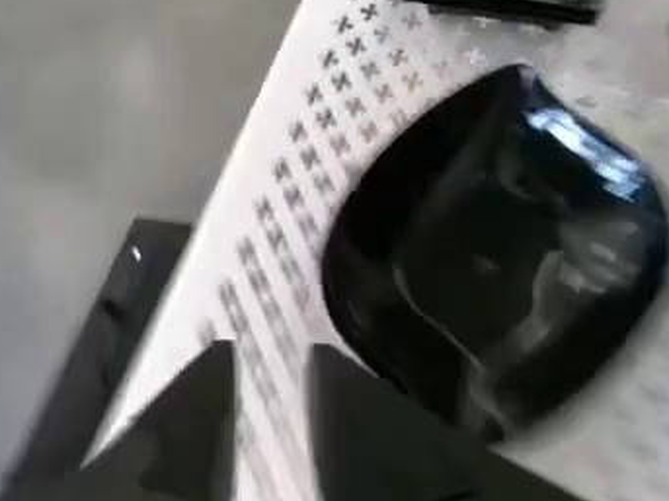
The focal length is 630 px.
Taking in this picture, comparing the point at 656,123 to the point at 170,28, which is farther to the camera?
the point at 170,28

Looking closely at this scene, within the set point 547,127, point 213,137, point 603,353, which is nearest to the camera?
point 603,353

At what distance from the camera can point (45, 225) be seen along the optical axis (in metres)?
1.300

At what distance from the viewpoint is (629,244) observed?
0.180m

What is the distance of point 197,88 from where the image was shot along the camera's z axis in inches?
55.01

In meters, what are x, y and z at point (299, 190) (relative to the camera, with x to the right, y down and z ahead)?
(-0.013, -0.020, 0.214)

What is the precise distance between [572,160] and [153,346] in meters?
0.136

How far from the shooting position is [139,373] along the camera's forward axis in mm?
194

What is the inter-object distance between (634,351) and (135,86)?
1.389 metres

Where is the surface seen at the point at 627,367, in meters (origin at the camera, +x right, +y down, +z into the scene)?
(0.082, 0.034, 0.195)

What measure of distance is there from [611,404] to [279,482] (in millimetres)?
96

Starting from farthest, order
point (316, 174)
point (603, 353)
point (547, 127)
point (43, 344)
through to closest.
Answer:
point (43, 344), point (316, 174), point (547, 127), point (603, 353)

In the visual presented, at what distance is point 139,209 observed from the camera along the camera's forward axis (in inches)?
51.28

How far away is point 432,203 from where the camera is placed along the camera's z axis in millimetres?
191

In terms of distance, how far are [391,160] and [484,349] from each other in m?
0.059

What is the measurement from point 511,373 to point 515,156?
63mm

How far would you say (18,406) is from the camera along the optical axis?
116.7 centimetres

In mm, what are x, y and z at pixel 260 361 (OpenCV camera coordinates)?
(-24, 35, 196)

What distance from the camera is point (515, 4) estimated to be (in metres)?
0.222

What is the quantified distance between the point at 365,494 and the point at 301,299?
12.6 centimetres

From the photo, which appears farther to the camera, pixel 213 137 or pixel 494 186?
pixel 213 137

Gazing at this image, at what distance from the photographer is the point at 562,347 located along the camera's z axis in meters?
0.176
